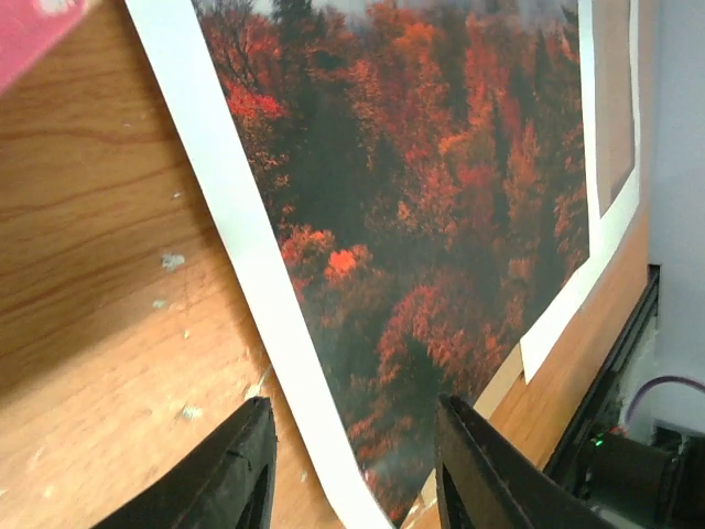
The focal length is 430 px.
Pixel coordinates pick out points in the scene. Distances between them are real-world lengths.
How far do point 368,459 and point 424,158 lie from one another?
0.13 m

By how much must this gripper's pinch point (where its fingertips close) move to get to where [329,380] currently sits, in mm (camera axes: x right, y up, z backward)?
(-8, -8, -66)

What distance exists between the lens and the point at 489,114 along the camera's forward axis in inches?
8.61

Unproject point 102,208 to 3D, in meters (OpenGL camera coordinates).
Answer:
(-0.060, 0.014, -0.104)

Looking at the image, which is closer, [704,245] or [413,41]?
[413,41]

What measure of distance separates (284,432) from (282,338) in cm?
3.6

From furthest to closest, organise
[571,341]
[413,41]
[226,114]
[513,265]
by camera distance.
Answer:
1. [571,341]
2. [513,265]
3. [413,41]
4. [226,114]

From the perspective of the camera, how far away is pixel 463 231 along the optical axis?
21.3 centimetres

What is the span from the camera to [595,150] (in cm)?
33.6

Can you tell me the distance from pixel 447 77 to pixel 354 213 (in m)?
0.08

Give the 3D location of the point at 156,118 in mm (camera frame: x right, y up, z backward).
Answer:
(-50, 38, -111)

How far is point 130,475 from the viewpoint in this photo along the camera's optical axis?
116 millimetres

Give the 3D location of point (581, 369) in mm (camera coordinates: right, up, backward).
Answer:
(211, -94, -388)

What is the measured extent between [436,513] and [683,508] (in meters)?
0.23

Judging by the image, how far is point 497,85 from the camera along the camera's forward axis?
22.1cm

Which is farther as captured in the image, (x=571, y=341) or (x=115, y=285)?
(x=571, y=341)

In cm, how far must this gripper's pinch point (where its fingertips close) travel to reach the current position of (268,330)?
5.4

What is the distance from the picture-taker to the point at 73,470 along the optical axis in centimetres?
10.6

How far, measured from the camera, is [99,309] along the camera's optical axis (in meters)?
0.11

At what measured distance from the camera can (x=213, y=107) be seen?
0.12m

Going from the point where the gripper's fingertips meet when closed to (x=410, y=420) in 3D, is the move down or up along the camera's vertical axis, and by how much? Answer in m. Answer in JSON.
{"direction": "down", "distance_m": 0.037}

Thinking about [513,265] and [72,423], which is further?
[513,265]

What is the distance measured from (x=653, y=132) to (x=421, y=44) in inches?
17.15

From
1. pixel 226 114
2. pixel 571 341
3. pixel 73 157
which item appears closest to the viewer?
pixel 73 157

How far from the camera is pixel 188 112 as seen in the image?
0.11 metres

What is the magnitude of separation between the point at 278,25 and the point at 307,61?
0.045ft

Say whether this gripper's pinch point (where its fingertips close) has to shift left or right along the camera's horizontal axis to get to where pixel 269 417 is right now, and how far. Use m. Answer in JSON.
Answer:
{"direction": "left", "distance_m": 0.018}
